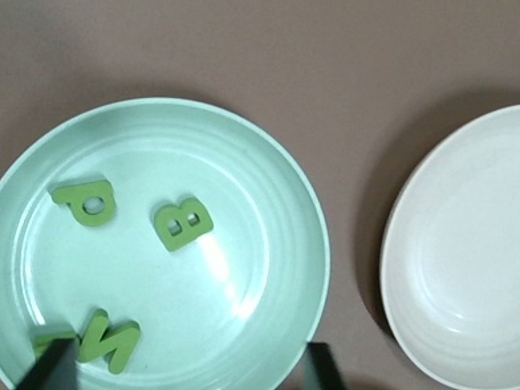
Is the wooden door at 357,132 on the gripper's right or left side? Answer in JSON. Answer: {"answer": null}
Point to a green plate, then give the depth in m. Answer in JSON. Answer: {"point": [284, 203], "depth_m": 0.300}
